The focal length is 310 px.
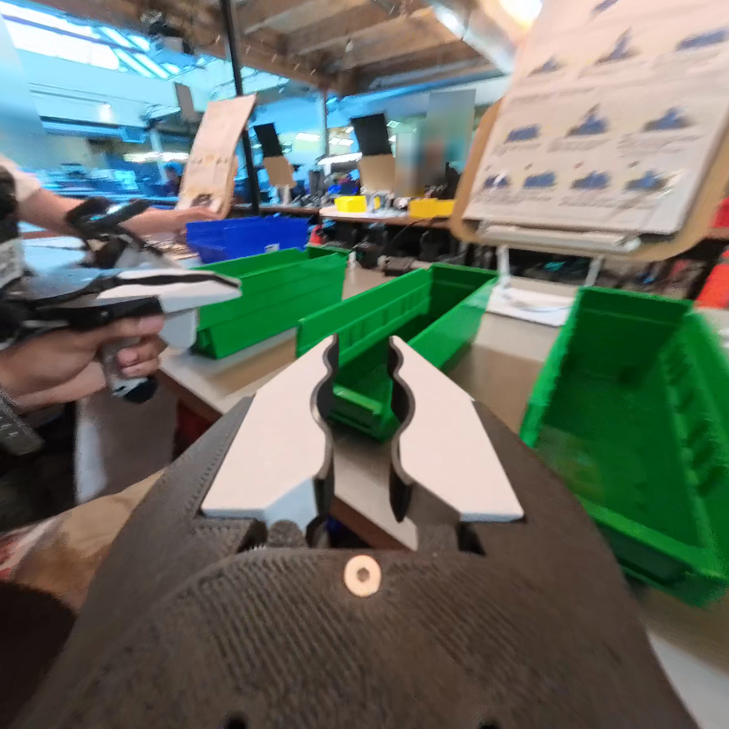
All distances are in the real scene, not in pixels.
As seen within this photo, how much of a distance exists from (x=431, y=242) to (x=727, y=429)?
6.615 feet

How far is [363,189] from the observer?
2.226 metres

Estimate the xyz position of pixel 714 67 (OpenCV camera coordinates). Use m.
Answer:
(0.429, -0.364, 0.375)

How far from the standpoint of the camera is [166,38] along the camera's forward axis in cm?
440.6

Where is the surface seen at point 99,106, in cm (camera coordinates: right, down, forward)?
(-414.7, -404.6, 479.0)

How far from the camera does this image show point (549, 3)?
49.8 cm

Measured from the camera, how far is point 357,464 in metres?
0.263

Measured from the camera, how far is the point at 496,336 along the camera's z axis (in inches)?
19.03

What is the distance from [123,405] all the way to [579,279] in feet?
13.076

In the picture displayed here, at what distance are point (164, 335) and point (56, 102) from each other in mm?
7169

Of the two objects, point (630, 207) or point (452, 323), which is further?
point (630, 207)

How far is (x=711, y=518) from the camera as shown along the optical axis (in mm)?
164

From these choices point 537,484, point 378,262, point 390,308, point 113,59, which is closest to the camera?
point 537,484

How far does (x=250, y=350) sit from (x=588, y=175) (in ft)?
1.787

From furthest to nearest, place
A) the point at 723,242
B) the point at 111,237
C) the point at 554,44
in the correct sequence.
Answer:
the point at 723,242 → the point at 111,237 → the point at 554,44

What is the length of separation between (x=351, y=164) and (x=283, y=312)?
7.178 ft

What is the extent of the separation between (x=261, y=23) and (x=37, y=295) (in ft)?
24.033

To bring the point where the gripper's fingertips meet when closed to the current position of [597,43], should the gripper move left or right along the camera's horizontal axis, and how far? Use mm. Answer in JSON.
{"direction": "right", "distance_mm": 342}

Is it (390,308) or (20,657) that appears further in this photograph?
(390,308)

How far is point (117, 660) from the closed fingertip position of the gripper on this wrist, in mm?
128

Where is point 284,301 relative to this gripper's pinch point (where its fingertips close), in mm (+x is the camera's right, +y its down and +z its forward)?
(-121, -81, 313)

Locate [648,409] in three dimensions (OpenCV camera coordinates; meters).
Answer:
(0.273, 0.044, 0.295)

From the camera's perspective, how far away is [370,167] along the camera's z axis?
81.93 inches

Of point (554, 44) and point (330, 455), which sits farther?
point (554, 44)

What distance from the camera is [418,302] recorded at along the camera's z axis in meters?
0.454

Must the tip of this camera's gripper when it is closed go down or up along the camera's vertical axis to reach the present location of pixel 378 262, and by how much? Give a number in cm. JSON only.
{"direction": "up", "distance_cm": 27.4}

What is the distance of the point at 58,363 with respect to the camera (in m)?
0.249
